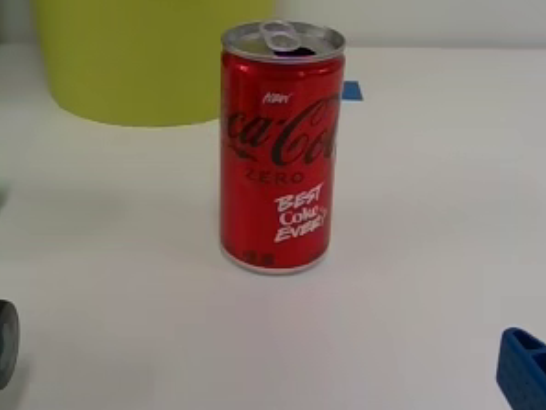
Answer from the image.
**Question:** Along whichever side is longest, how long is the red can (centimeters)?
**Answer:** I'd put the red can at 11.0 cm.

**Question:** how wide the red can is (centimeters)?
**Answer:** About 4.7 cm across.

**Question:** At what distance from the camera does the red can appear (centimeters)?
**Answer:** Maybe 28.7 cm.

